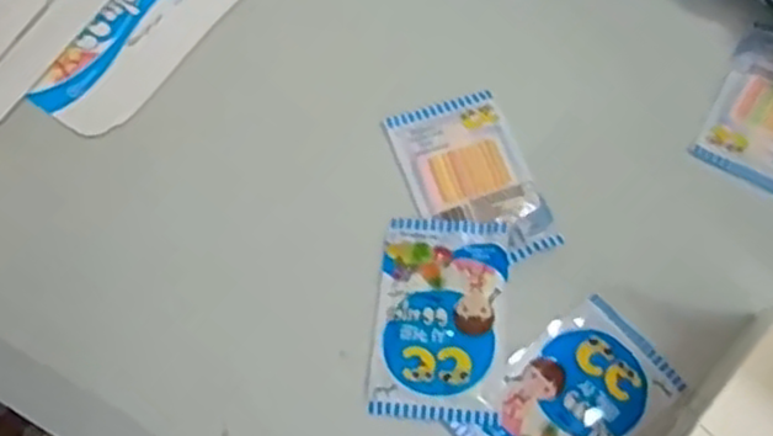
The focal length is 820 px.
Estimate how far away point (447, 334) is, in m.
0.412
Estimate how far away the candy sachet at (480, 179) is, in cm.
44.6
